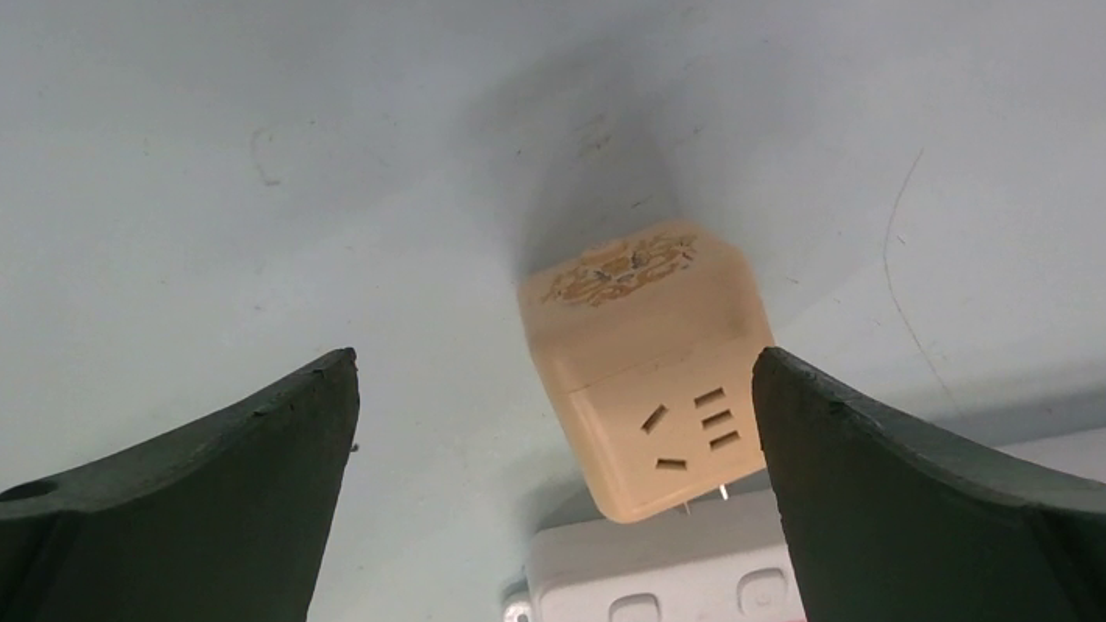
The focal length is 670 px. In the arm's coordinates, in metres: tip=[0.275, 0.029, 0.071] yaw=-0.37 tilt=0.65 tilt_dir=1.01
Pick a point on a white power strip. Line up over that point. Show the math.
White power strip: pixel (669, 586)
Where the gripper would land: (548, 358)
Gap right in the image ≈ 0.042 m
Gap up in the image ≈ -0.088 m
Image right, in the arm's axes = (cos(yaw), sin(yaw)) = (cos(-0.37), sin(-0.37)) = (0.932, -0.362)
Image up, in the arm's axes = (-sin(yaw), cos(yaw)) = (0.362, 0.932)
Move = gap right × image right + gap up × image up = 0.042 × (0.932, -0.362) + (-0.088) × (0.362, 0.932) = (0.007, -0.097) m
Goal = tip + move = (0.275, 0.029) + (0.007, -0.097) = (0.282, -0.068) m
Distance to move = √(0.007² + (-0.097)²) = 0.097 m
Lined up to begin with (within 0.02 m)? 0.097 ≥ 0.02, so no
